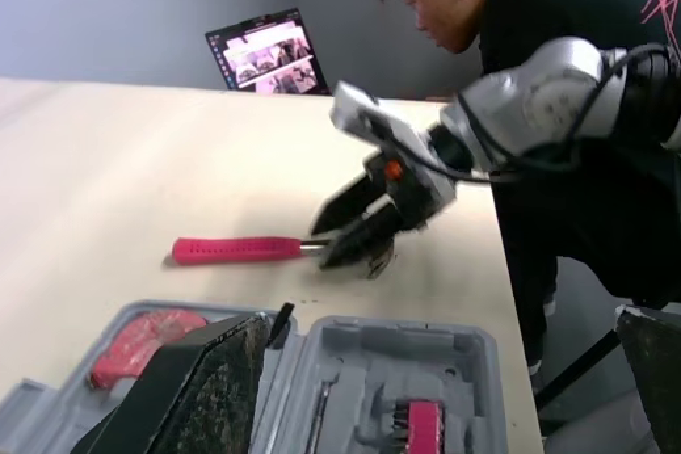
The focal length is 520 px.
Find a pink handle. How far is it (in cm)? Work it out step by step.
Position in the image: (270, 248)
Endpoints: (172, 252), (301, 249)
Span in pixels = sqrt((301 - 172)**2 + (252 - 249)**2) = 129 px
True span ~ 9.9 cm
Distance from the camera = focal length * true span / span in pixels = 520 * 9.9 / 129 = 39.9 cm
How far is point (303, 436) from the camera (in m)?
0.27
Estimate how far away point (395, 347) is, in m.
0.33
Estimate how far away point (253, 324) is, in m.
0.09
